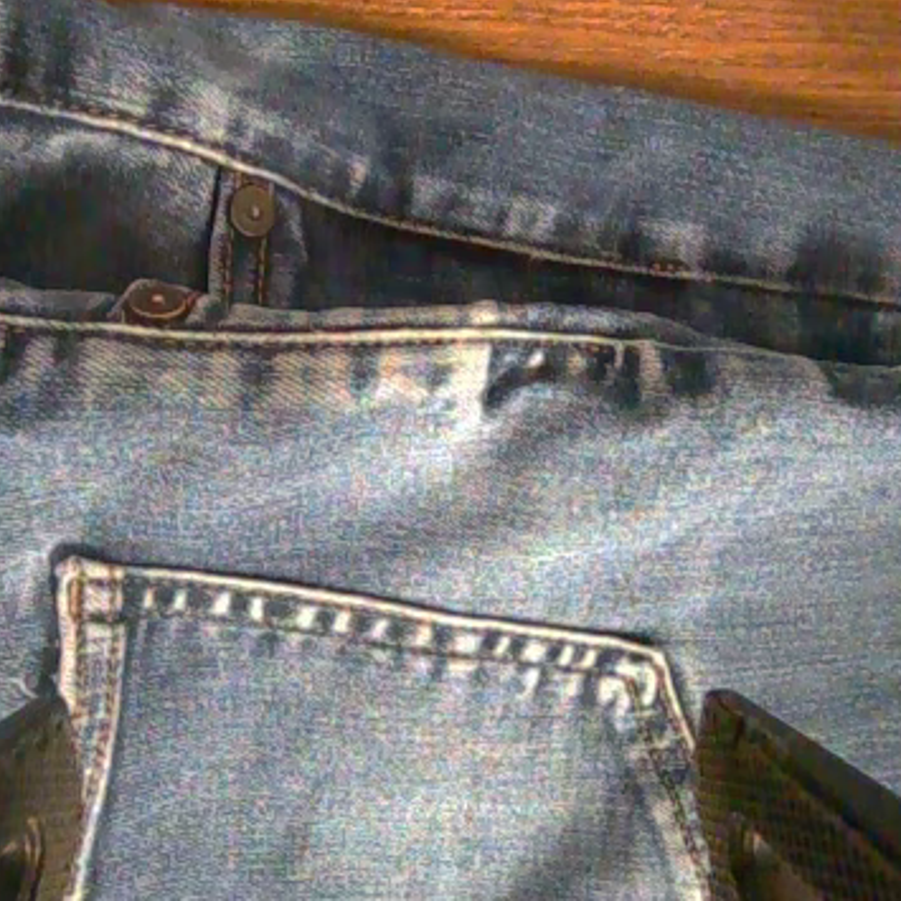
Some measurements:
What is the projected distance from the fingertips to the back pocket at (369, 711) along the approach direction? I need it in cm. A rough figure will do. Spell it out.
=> six centimetres
